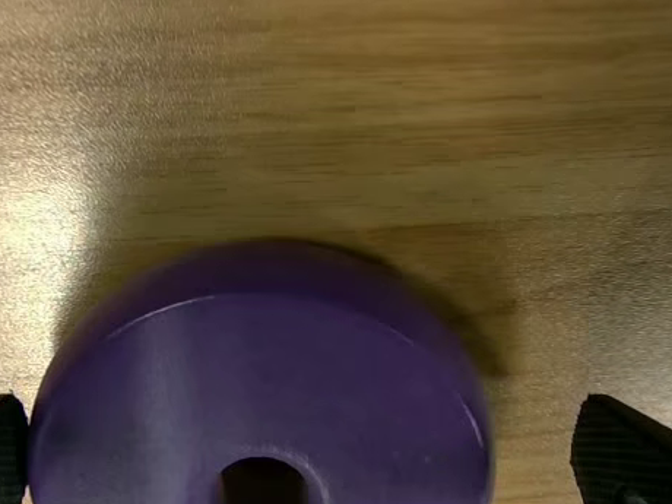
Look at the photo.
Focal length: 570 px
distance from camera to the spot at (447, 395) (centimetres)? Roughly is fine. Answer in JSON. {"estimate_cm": 9}
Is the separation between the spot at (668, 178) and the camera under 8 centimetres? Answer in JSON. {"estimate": false}
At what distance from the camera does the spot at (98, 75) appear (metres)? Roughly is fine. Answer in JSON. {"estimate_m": 0.08}
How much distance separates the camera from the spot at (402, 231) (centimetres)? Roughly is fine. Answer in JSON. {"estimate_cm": 10}
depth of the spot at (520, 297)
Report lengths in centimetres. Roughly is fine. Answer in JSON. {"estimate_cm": 10}
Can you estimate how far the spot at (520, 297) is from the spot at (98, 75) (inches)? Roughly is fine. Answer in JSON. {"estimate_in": 3}
